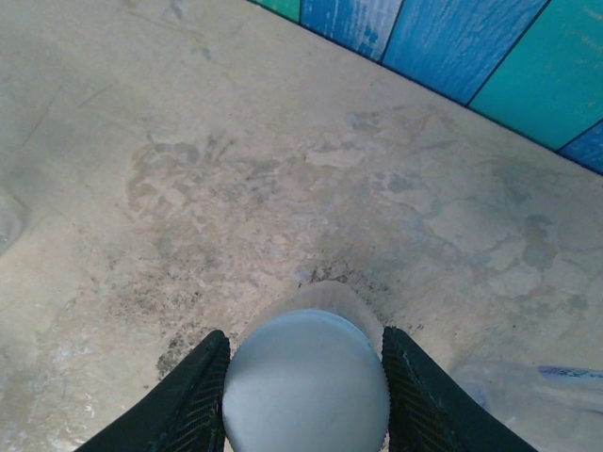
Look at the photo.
Work out how far the round white cap at pixel (x=306, y=386) is from the camera's viewpoint. Report lengths in mm. Answer: Roughly 80 mm.
Which one is more in the foreground, the spot at (x=92, y=53) or the spot at (x=589, y=408)? Answer: That would be the spot at (x=589, y=408).
What's the depth of the spot at (x=445, y=235) in this frame, in mm? Answer: Close to 306 mm.
